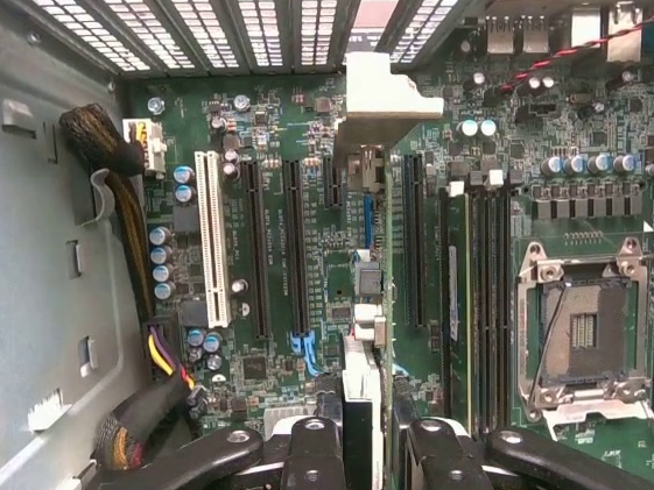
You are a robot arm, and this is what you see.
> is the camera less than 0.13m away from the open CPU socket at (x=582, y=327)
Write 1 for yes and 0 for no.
0
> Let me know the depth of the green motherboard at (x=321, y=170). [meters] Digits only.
0.236
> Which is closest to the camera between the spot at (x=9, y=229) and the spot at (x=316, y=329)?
spot at (x=9, y=229)
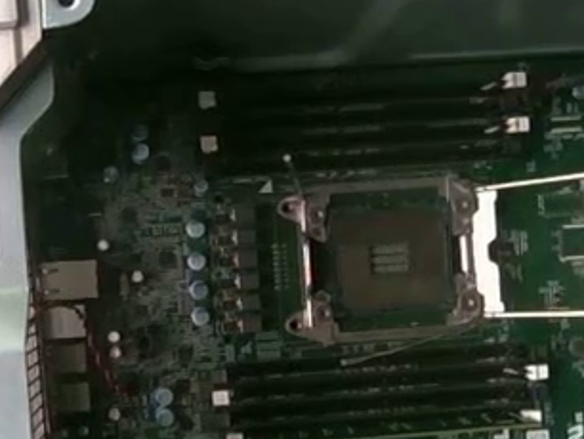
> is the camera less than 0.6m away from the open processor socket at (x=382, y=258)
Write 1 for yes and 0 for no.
1
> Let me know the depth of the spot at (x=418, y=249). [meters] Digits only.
0.370
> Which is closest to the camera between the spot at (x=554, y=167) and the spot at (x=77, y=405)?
spot at (x=77, y=405)
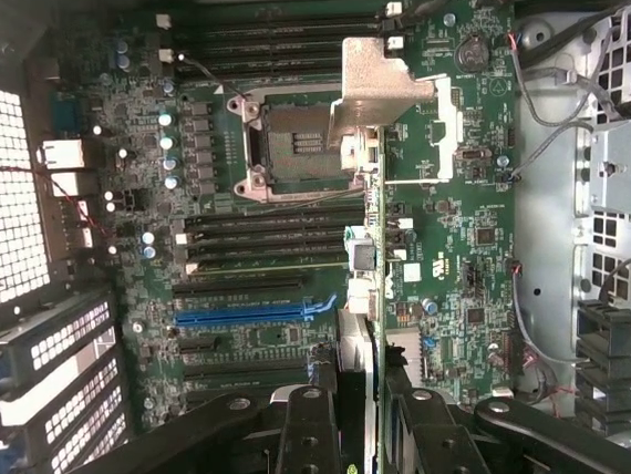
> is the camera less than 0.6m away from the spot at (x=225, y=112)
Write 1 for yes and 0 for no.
1
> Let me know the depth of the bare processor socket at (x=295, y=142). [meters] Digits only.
0.293
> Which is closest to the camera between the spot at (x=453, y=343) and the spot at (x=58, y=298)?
spot at (x=58, y=298)
